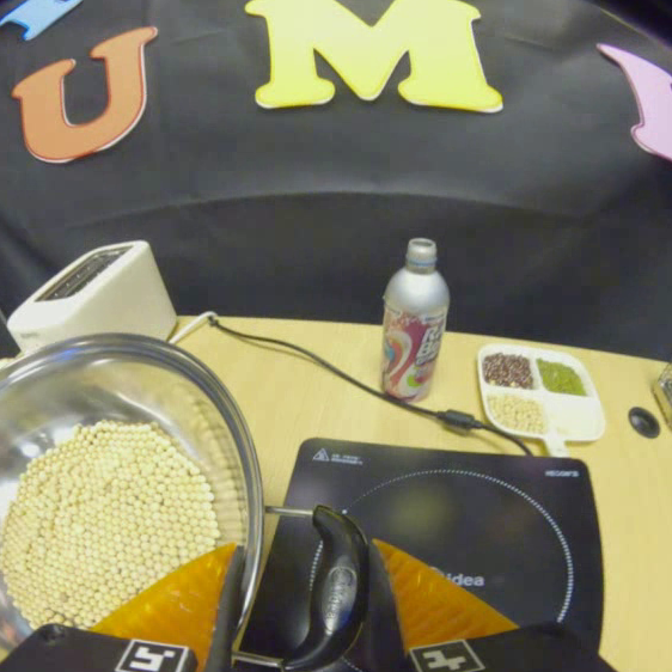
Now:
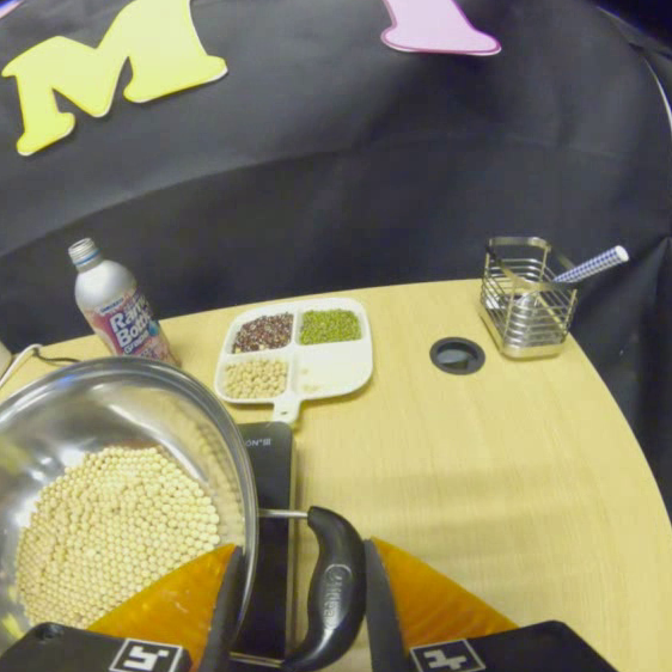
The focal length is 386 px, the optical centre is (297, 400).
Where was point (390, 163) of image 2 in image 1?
[603, 241]
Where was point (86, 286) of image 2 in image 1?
[410, 288]
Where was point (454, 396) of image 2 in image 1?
[646, 456]
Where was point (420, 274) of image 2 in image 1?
[588, 336]
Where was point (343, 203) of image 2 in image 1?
[558, 263]
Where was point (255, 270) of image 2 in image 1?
[464, 298]
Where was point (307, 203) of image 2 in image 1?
[533, 254]
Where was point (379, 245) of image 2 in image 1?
[570, 305]
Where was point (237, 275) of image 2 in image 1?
hidden
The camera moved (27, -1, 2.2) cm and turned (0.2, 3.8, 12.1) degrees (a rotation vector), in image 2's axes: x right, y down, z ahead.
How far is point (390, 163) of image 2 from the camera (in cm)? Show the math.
Same point in image 1: (603, 241)
Lens distortion: too large to triangulate
Depth ≈ 44.1 cm
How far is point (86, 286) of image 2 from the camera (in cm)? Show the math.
Same point in image 1: (410, 288)
Lens distortion: too large to triangulate
Depth ≈ 32.7 cm
